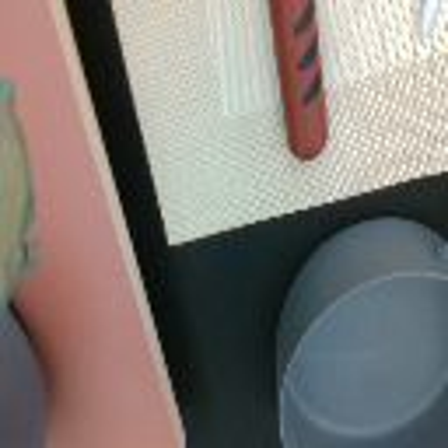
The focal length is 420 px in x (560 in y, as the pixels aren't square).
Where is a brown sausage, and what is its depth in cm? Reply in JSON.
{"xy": [295, 26], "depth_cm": 18.2}
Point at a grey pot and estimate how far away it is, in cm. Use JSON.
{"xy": [362, 341], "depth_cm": 25.8}
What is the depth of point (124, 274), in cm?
20.0
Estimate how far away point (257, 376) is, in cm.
26.5
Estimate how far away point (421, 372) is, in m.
0.256
